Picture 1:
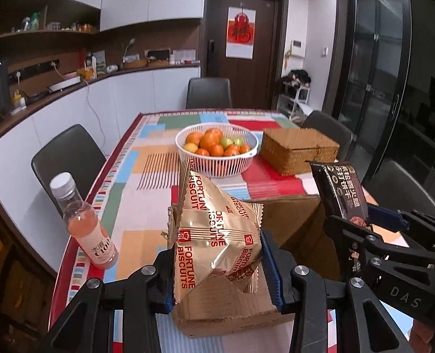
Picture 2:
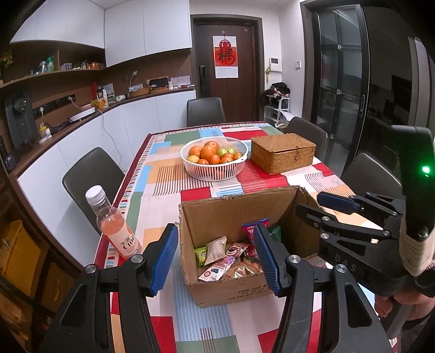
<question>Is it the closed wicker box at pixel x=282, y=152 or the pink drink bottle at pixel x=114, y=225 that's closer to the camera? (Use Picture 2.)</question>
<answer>The pink drink bottle</answer>
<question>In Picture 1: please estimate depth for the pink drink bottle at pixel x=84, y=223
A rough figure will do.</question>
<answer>24 cm</answer>
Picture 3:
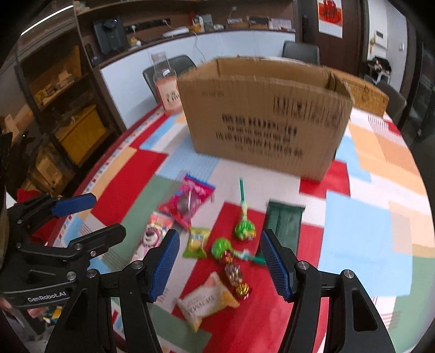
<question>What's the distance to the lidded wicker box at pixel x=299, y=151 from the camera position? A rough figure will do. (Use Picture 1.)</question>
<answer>53 cm</answer>
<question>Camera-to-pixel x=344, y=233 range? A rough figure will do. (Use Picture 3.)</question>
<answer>19 cm</answer>
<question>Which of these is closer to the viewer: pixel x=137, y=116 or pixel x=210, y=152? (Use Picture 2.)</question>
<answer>Pixel x=210, y=152</answer>
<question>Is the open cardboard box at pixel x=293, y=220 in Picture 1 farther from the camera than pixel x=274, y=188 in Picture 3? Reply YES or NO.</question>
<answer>YES</answer>
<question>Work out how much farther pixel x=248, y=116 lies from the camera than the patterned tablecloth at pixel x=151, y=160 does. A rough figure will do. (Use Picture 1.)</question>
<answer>42 cm</answer>
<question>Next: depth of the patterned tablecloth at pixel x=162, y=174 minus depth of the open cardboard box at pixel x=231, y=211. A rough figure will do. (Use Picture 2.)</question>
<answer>34 cm</answer>
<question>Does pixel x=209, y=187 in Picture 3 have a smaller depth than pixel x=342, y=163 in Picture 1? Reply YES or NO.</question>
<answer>NO</answer>
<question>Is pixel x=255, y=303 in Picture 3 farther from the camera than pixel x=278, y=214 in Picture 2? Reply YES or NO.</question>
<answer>NO</answer>
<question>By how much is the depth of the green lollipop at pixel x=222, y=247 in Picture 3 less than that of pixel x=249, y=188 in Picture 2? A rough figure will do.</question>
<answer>36 cm</answer>
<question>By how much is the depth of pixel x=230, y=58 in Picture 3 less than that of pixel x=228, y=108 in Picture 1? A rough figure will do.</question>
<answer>136 cm</answer>
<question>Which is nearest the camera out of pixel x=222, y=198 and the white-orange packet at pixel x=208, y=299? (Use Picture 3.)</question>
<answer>The white-orange packet at pixel x=208, y=299</answer>
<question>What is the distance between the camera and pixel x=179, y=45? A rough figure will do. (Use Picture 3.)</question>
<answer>101 cm</answer>
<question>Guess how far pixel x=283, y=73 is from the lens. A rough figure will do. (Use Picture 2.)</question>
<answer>185 cm</answer>
